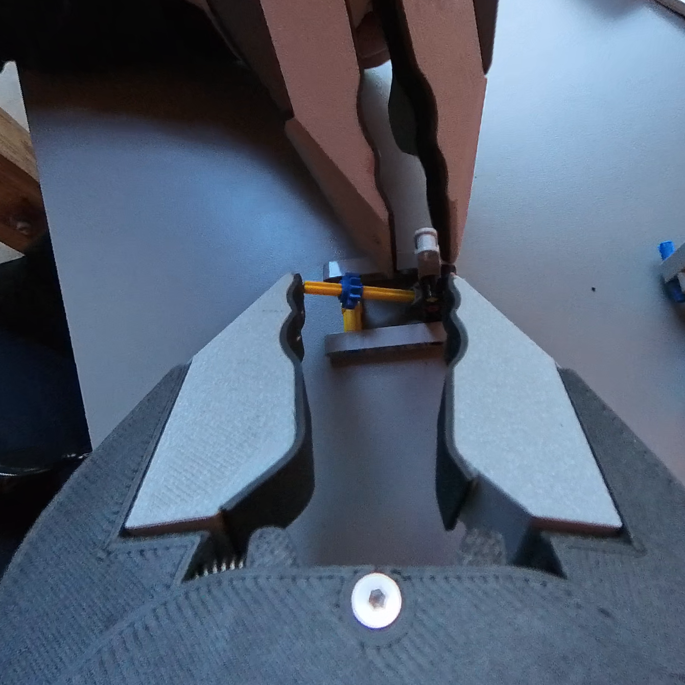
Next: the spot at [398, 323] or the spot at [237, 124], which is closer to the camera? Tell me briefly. the spot at [398, 323]
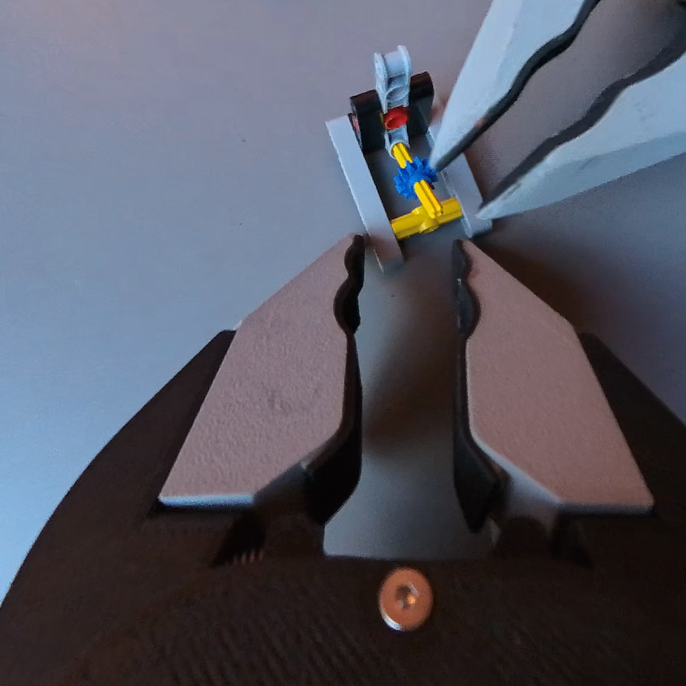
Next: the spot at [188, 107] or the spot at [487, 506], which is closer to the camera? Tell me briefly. the spot at [487, 506]
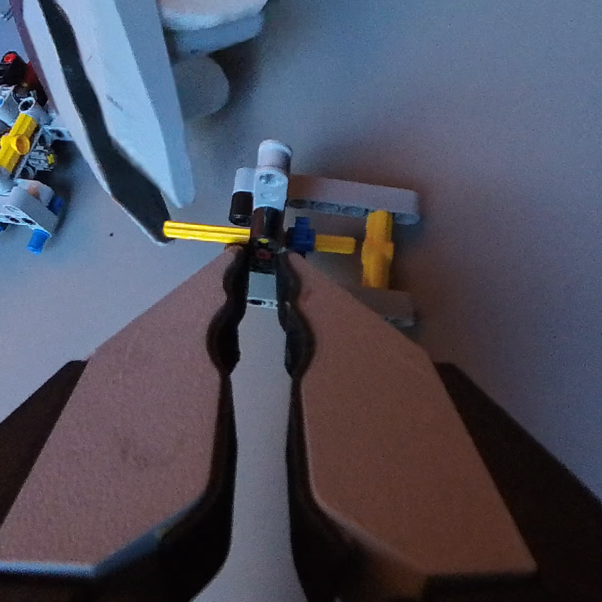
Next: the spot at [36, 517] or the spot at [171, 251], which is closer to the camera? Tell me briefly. the spot at [36, 517]
